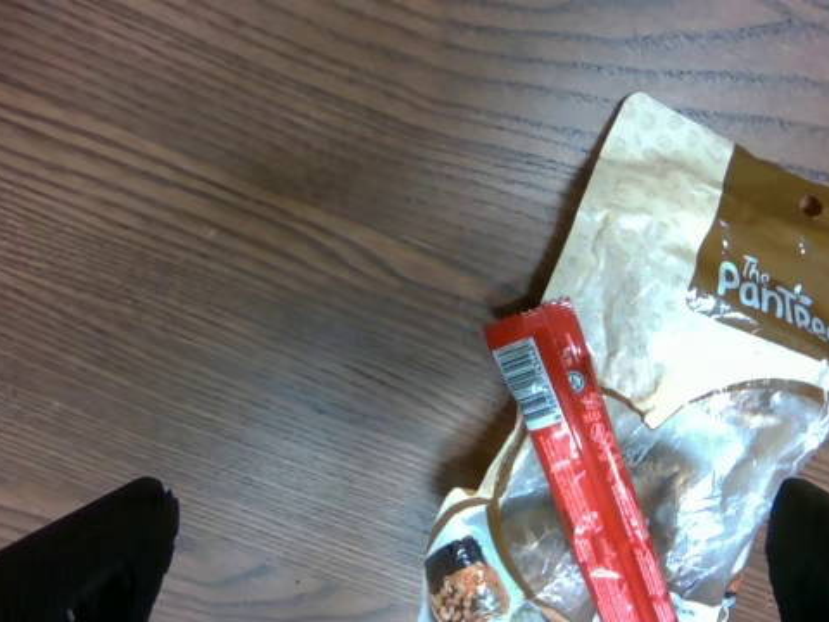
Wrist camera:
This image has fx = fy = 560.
To get to the spot where the red stick pack at (537, 344) is, the beige snack pouch at (767, 301) should go, by the camera's axes, 7.8 cm to the left, 1.5 cm down and 1.0 cm forward.
In the image, the sideways direction toward the brown header for the gripper is right.
